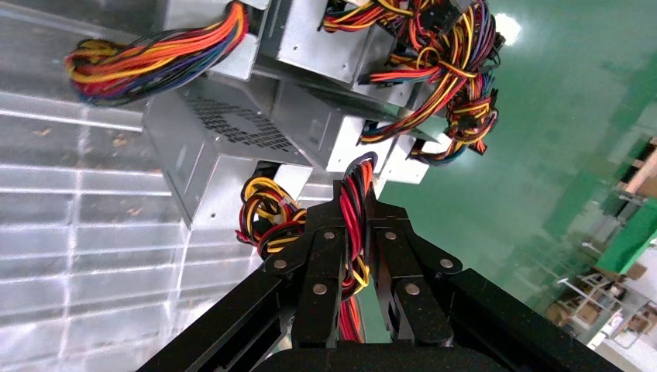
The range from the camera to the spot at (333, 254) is 107 millimetres.
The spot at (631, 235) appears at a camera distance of 3438 millimetres.
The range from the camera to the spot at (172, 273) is 504 millimetres.
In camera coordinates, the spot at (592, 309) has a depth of 3825 millimetres.
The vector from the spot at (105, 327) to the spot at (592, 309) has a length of 4849 millimetres.
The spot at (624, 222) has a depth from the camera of 3459 millimetres.
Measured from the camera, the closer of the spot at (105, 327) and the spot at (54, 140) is the spot at (54, 140).
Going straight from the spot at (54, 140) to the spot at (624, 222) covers 4574 millimetres.
